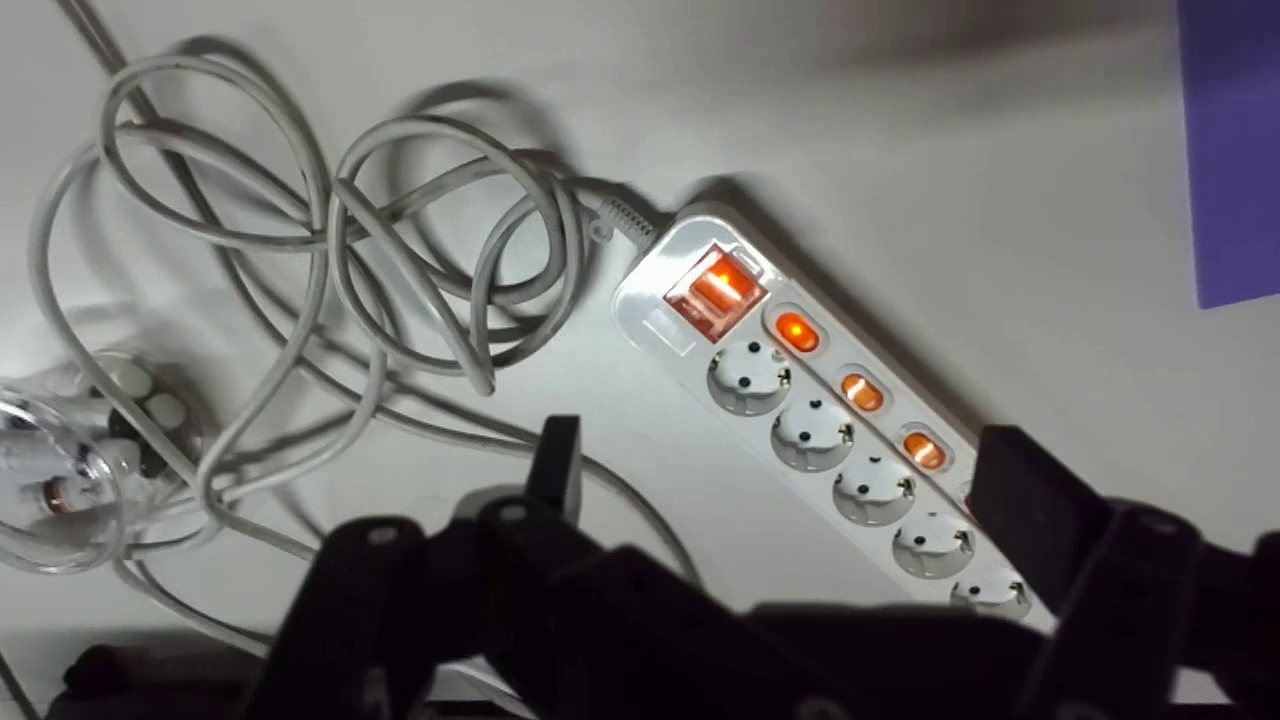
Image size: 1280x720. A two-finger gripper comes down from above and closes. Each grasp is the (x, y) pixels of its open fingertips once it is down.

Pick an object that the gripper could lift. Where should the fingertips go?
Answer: [[415, 305], [467, 240]]

